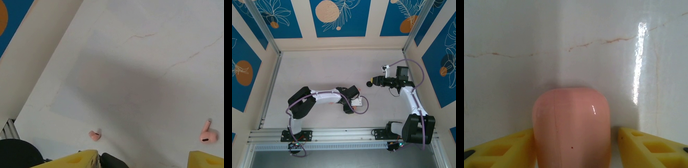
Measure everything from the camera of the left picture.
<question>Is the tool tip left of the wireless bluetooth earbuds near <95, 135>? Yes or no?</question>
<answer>No.</answer>
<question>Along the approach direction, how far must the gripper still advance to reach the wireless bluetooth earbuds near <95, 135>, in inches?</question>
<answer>9.8</answer>
